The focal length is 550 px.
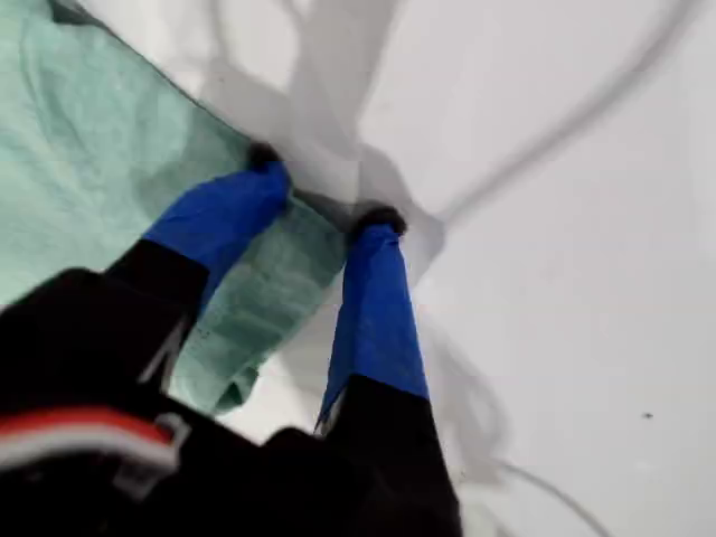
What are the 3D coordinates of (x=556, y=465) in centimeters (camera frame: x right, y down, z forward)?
(9.3, 9.1, 25.4)

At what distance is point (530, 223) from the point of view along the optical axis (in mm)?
201

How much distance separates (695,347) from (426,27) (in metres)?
0.151

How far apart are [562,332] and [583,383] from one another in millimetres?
26

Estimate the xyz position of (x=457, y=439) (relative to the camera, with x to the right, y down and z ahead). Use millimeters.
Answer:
(50, 84, 269)

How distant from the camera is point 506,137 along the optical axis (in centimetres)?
18.8

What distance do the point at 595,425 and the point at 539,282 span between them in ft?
0.243

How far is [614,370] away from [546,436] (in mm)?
48

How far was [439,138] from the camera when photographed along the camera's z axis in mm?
195

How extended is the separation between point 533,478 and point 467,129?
6.75 inches

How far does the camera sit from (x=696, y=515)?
243 millimetres

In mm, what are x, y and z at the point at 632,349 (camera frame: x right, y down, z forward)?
(107, 31, 214)

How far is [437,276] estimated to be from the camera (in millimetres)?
225

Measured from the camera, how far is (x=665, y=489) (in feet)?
0.794

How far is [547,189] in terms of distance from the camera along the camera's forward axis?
7.58 inches

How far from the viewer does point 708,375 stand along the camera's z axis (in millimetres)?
210

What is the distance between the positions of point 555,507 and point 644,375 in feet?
0.293

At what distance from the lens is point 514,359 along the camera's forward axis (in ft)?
0.767
